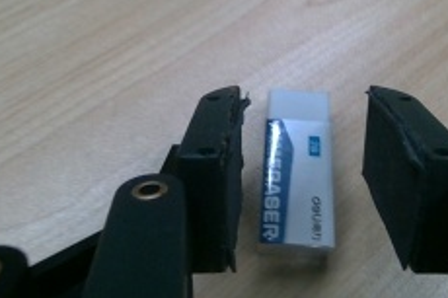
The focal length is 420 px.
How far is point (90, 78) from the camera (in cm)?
13.1
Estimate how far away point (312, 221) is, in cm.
10.3
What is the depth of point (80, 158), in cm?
11.8
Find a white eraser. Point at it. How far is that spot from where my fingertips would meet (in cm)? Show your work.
Where the fingertips would meet: at (301, 121), depth ≈ 11.2 cm
White eraser: at (295, 168), depth ≈ 11.0 cm
Forward = object depth - fingertip depth = 11.0 - 11.2 = -0.2 cm
Right of the fingertips ≈ -0.2 cm
Down from the fingertips ≈ 1.2 cm
Total distance = sqrt(forward^2 + right^2 + down^2) = sqrt((-0.2)^2 + (-0.2)^2 + 1.2^2) = 1.2 cm
